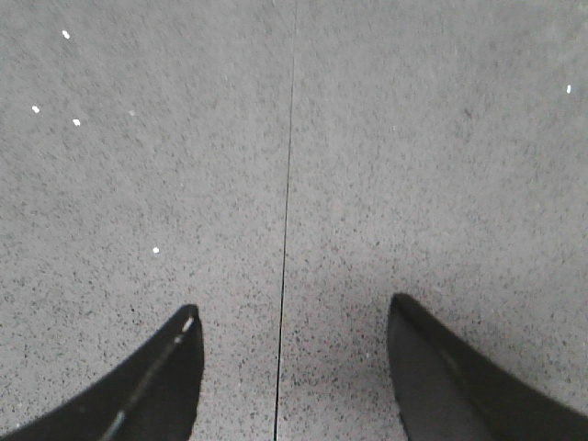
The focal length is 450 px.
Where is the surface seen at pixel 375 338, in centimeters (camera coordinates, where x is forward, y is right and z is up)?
(35.2, 6.5, -10.0)

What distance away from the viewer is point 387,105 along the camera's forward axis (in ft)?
1.46

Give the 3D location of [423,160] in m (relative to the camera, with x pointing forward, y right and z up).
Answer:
(0.417, 0.121, 0.046)

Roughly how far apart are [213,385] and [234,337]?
37mm

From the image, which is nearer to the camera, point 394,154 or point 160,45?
point 394,154

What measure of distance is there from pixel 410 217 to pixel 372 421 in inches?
6.54

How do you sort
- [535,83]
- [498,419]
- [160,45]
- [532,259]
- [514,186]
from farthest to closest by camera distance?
[160,45], [535,83], [514,186], [532,259], [498,419]

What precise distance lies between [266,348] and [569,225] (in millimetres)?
274

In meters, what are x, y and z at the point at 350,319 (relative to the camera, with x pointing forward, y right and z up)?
(0.359, 0.047, -0.087)

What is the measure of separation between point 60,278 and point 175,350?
1.101 ft

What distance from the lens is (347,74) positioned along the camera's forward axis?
18.13 inches

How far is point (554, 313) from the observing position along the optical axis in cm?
35.7

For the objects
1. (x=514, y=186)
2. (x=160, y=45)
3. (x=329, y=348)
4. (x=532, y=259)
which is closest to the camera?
(x=329, y=348)

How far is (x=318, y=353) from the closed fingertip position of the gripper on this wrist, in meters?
0.25

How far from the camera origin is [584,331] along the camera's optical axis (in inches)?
13.82

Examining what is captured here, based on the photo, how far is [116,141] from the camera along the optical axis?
43.3 cm

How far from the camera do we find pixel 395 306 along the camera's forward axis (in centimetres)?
10.8

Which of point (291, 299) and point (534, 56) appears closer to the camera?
point (291, 299)

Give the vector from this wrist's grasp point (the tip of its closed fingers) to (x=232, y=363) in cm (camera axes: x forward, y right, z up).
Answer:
(23.1, -4.7, -8.5)

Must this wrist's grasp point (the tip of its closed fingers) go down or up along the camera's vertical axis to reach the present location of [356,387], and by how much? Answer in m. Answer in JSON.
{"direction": "down", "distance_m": 0.100}

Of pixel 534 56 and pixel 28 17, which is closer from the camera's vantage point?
pixel 534 56

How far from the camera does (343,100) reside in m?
0.45

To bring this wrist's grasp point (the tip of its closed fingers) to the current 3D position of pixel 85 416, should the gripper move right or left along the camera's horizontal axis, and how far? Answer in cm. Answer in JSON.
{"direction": "left", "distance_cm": 3.4}

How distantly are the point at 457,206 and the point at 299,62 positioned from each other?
21.5 cm

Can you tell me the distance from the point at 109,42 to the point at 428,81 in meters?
0.33

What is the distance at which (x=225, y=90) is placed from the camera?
1.494ft

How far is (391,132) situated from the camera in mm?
431
